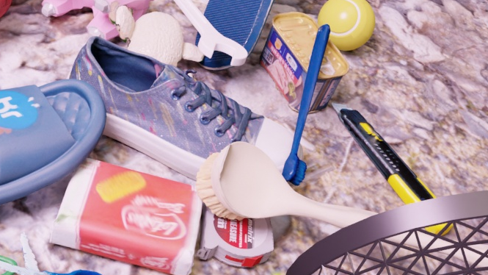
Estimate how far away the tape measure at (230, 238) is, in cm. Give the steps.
Edges: (201, 234), (273, 246)
Physical size parallel to the image plane ≈ 6.2 cm
Apparent size = √((273 - 201)² + (246 - 234)²) = 73 px
Focal length ≈ 670 px
Distance = focal length · physical size / apparent size = 670 · 6.2 / 73 = 56.9 cm
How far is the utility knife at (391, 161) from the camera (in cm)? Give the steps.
Edges: (339, 103), (446, 233)
Physical size parallel to the image plane ≈ 16.7 cm
Apparent size = √((446 - 339)² + (233 - 103)²) = 168 px
Distance = focal length · physical size / apparent size = 670 · 16.7 / 168 = 66.6 cm
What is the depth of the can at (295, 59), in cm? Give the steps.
Edges: (272, 19), (333, 94)
Physical size parallel to the image plane ≈ 10.2 cm
Apparent size = √((333 - 272)² + (94 - 19)²) = 97 px
Distance = focal length · physical size / apparent size = 670 · 10.2 / 97 = 70.5 cm
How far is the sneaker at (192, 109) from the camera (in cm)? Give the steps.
Edges: (73, 65), (281, 169)
Physical size parallel to the image plane ≈ 21.3 cm
Apparent size = √((281 - 73)² + (169 - 65)²) = 233 px
Distance = focal length · physical size / apparent size = 670 · 21.3 / 233 = 61.2 cm
